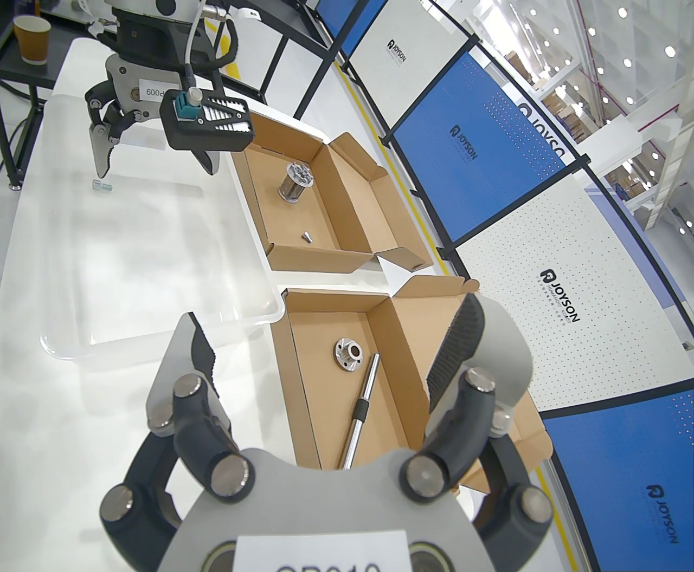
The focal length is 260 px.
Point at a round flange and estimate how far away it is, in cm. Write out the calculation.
Pixel: (348, 352)
Opposite edges: (348, 338), (348, 370)
Apparent size = 370 - 338 = 32 px
Real size ≈ 4.9 cm
Distance from the camera = focal length * real size / apparent size = 260 * 4.9 / 32 = 39.8 cm
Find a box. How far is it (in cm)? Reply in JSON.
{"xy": [355, 215], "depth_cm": 53.7}
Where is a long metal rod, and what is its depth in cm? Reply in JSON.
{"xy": [362, 404], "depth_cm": 37.6}
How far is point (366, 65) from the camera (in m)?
2.648
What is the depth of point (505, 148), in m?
1.953
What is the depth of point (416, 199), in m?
2.476
